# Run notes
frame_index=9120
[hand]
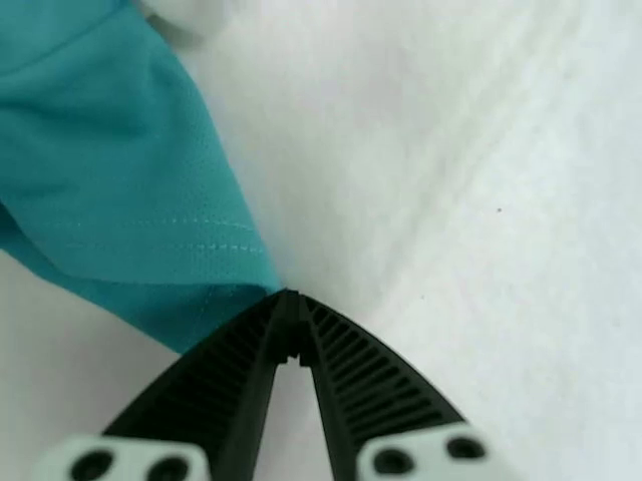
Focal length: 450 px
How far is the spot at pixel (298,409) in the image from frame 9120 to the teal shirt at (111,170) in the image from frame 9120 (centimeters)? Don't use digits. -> eight centimetres
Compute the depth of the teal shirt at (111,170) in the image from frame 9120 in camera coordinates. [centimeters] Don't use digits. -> eleven centimetres
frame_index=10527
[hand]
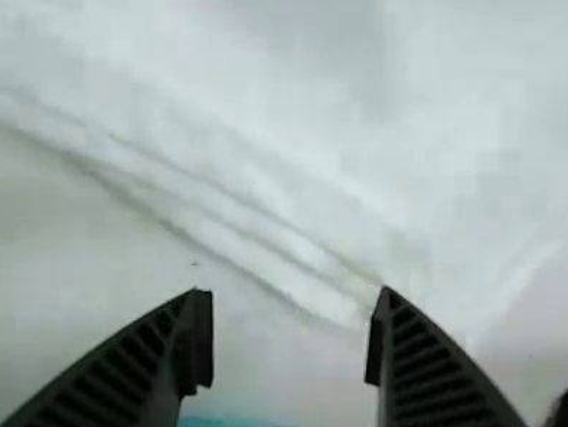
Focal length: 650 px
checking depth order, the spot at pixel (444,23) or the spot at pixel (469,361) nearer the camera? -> the spot at pixel (469,361)
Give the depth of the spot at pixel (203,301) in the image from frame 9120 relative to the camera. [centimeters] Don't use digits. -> thirteen centimetres
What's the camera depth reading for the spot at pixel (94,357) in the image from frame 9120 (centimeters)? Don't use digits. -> thirteen centimetres
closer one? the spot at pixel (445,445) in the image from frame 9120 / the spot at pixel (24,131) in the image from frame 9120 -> the spot at pixel (445,445) in the image from frame 9120
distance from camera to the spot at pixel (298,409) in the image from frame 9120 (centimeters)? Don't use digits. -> thirteen centimetres
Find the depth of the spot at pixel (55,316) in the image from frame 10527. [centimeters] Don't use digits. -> eighteen centimetres
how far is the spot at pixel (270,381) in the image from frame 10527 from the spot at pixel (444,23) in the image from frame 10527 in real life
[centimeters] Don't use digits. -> twelve centimetres
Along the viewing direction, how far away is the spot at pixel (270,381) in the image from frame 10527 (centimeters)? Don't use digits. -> twenty centimetres
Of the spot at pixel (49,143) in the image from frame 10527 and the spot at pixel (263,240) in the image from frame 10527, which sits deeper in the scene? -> the spot at pixel (263,240) in the image from frame 10527
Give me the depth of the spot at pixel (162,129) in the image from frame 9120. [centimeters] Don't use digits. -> eleven centimetres
